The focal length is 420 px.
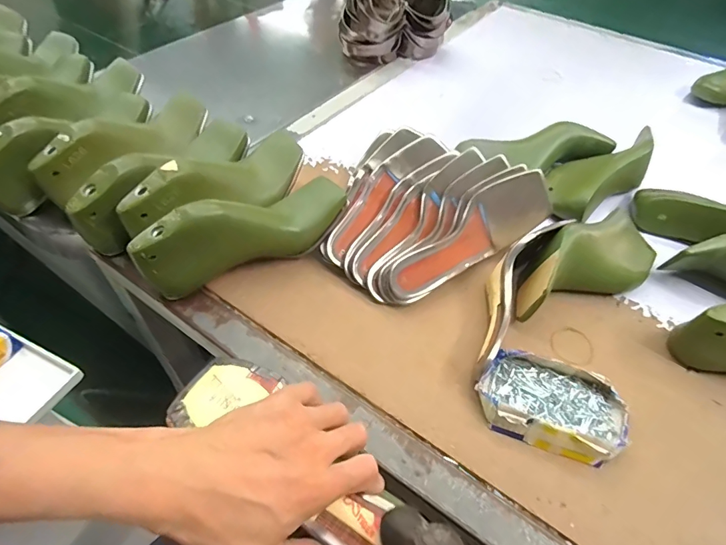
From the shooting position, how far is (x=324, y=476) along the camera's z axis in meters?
0.258

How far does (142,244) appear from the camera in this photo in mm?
403

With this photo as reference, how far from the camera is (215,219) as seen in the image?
0.419m

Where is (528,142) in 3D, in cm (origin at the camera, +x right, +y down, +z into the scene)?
(23.9, -18.8, 61.5)

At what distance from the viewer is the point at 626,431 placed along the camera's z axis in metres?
0.383

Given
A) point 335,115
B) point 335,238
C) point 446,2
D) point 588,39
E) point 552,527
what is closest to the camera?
point 552,527

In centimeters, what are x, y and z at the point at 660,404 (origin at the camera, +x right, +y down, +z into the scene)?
(29.5, 13.1, 42.2)

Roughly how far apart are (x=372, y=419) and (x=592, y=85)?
0.840 metres

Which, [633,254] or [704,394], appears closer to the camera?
[704,394]

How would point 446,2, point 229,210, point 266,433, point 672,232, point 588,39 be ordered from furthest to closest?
point 588,39
point 446,2
point 672,232
point 229,210
point 266,433

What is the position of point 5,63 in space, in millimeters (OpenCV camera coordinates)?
(-533, -312, 633)

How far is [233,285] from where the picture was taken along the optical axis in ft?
1.589

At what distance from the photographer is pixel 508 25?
1.001 meters

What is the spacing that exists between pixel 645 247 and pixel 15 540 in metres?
0.979

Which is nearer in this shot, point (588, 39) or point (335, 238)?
point (335, 238)

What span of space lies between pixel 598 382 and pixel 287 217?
357 millimetres

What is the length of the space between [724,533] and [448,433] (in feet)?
0.766

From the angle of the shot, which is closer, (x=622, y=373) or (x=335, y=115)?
(x=622, y=373)

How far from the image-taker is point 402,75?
83.2 centimetres

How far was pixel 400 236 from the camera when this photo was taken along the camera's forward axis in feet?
1.660

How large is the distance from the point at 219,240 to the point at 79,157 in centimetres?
22.4

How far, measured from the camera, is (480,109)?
2.607ft

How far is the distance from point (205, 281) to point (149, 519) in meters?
0.278
